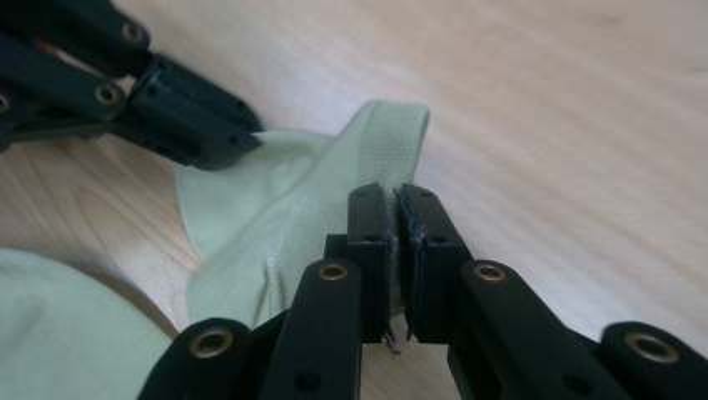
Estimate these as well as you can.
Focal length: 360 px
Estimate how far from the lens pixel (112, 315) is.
Maybe 11.9 cm.

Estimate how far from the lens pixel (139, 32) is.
Maybe 10.6 cm.

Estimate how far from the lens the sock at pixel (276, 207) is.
Maybe 11.4 cm.

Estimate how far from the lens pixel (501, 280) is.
Maybe 6.9 cm.

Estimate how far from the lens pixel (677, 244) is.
Maybe 13.0 cm.

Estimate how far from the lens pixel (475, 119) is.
Maybe 14.8 cm.

